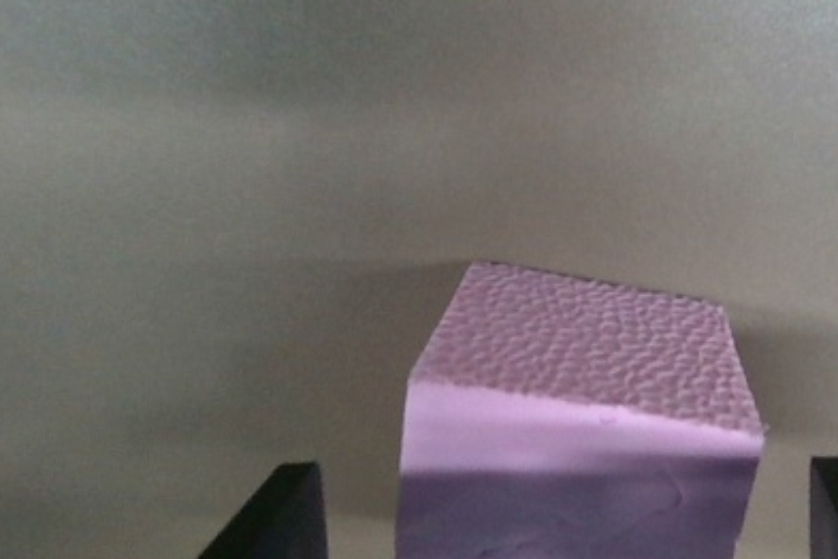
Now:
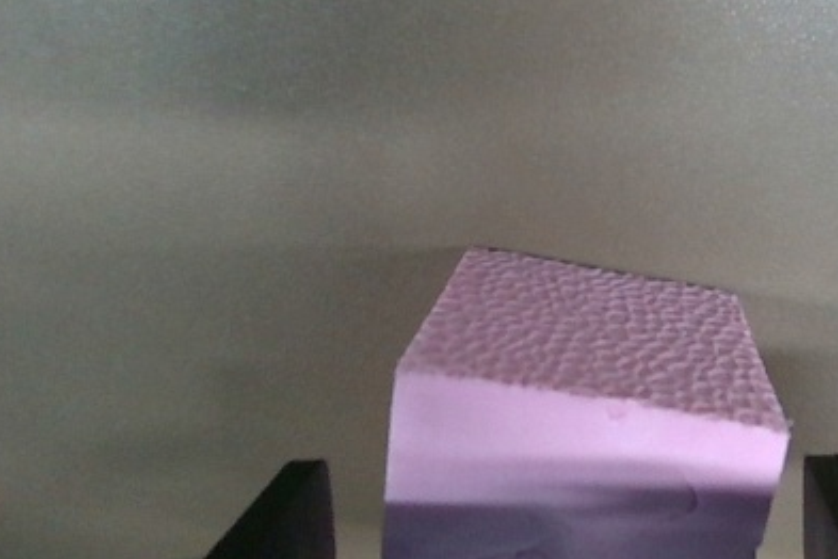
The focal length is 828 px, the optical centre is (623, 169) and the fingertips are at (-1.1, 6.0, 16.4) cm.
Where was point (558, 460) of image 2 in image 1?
[555, 460]
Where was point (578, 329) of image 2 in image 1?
[574, 340]
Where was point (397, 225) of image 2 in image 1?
[405, 238]
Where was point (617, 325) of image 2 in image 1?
[610, 336]
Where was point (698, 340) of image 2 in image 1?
[684, 350]
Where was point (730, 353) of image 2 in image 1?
[713, 362]
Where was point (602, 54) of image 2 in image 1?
[601, 58]
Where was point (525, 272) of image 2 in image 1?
[525, 285]
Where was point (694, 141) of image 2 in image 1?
[688, 148]
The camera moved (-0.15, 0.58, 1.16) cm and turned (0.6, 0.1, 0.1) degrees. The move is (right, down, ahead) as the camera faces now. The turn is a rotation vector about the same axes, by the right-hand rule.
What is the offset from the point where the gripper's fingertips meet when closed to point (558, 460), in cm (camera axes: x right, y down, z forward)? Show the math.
Same point in image 1: (555, 460)
Lens distortion: small
With the camera's turn undone = (555, 460) rotated by (-0.6, -0.1, -0.1) degrees = (554, 470)
Shift in y = 470 - 460 = 10 px
Pixels from centre = 470 - 169 = 301 px
Depth = (focal length · move down - pixels from centre · move ahead) / shift = (828 · 0.58 - 301 · 1.16) / 10 = (480.24 - 349.16) / 10 = 131.08 / 10 = 13.1 cm
Right of the camera = (x - centre x) · depth / focal length = (558 - 623) · 13.1 / 828 = -1.0 cm
Down from the camera = (y - centre y) · depth / focal length = (460 - 169) · 13.1 / 828 = 4.6 cm
From the fingertips = (right, down, depth) - fingertips = (-1.0, 4.6, 13.1) - (-1.1, 6.0, 16.4) = (0.1, -1.4, -3.3) cm
Would closing now pinch that exact spot? maybe
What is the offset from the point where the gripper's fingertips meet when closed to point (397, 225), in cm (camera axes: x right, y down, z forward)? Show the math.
Same point in image 1: (405, 238)
Lens distortion: small
With the camera's turn undone = (405, 238) rotated by (-0.6, -0.1, -0.1) degrees = (403, 247)
Shift in y = 247 - 225 = 22 px
Pixels from centre = 247 - 169 = 78 px
Depth = (focal length · move down - pixels from centre · move ahead) / shift = (828 · 0.58 - 78 · 1.16) / 22 = (480.24 - 90.48) / 22 = 389.76 / 22 = 17.7 cm
Right of the camera = (x - centre x) · depth / focal length = (397 - 623) · 17.7 / 828 = -4.8 cm
Down from the camera = (y - centre y) · depth / focal length = (225 - 169) · 17.7 / 828 = 1.2 cm
From the fingertips = (right, down, depth) - fingertips = (-4.8, 1.2, 17.7) - (-1.1, 6.0, 16.4) = (-3.7, -4.8, 1.3) cm
Would closing now pinch that exact spot? no
